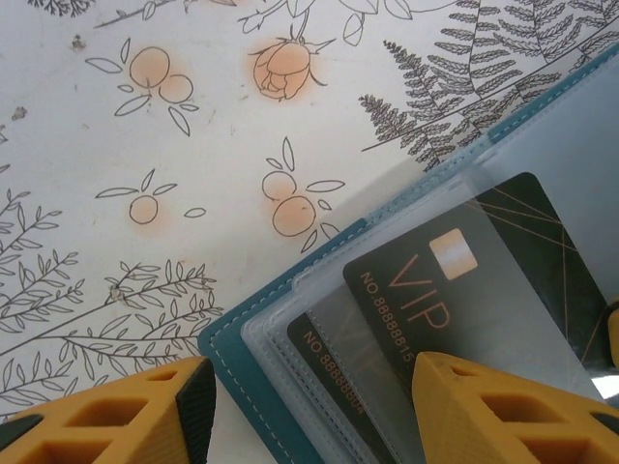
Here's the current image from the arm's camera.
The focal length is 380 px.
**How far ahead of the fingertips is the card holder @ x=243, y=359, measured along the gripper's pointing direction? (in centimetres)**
0.8 cm

